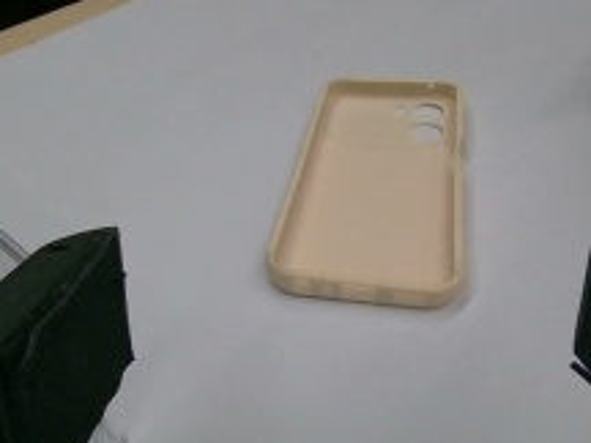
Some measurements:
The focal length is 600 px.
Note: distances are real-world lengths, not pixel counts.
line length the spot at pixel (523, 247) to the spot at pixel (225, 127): 18 cm
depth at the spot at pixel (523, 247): 26 cm
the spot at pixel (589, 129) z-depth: 32 cm
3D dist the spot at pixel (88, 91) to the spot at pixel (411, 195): 22 cm
